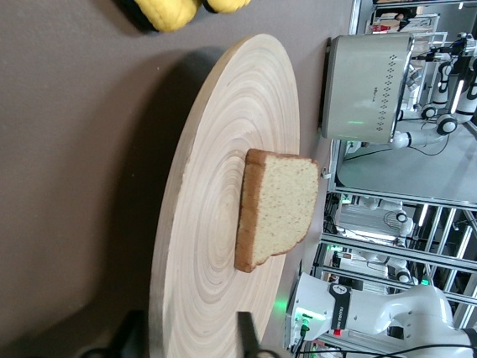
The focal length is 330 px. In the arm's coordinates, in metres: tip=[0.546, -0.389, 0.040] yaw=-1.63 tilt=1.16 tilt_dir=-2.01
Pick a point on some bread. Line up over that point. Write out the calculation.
Bread: at (280, 182)
Spot straight below the gripper: (122, 305)
Gap right in the image ~ 0.189 m
Gap up in the image ~ 0.012 m
Image right, in the arm's axes = (cos(yaw), sin(yaw)) = (cos(-1.63), sin(-1.63)) = (-0.059, -0.998)
Image up, in the arm's axes = (-sin(yaw), cos(yaw)) = (0.998, -0.059)
Move = gap right * image right + gap up * image up = 0.189 * (-0.059, -0.998) + 0.012 * (0.998, -0.059) = (0.001, -0.189) m
Target = tip + move = (0.546, -0.389) + (0.001, -0.189) = (0.547, -0.578) m
Distance to move = sqrt(0.001**2 + (-0.189)**2) = 0.189 m
Lined up already (within 0.02 m)? 0.189 >= 0.02, so no
